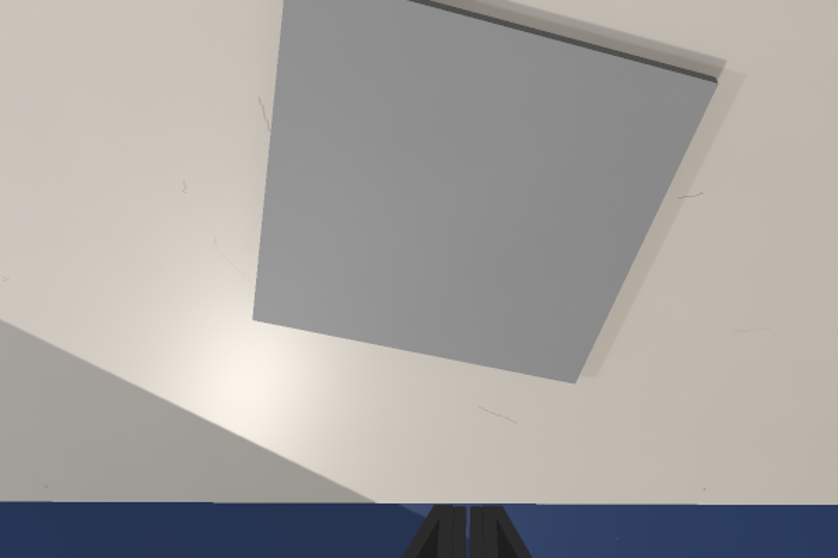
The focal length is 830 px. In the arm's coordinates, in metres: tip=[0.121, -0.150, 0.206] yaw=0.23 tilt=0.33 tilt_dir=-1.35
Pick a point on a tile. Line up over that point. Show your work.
Tile: at (460, 181)
Where the gripper would land: (472, 233)
Offset right in the picture ≈ -0.004 m
Offset up in the picture ≈ 0.017 m
Picture right, in the arm's axes = (cos(yaw), sin(yaw)) = (cos(0.23), sin(0.23)) = (0.974, 0.228)
Picture up, in the arm's axes = (-sin(yaw), cos(yaw)) = (-0.228, 0.974)
Move = offset right × picture right + offset up × picture up = -0.004 × (0.974, 0.228) + 0.017 × (-0.228, 0.974) = (-0.008, 0.016) m
New position = tip + move = (0.121, -0.150) + (-0.008, 0.016) = (0.113, -0.134) m
Distance to move = √((-0.008)² + 0.016²) = 0.018 m
Lined up to begin with (within 0.02 m)? 0.018 < 0.02, so yes
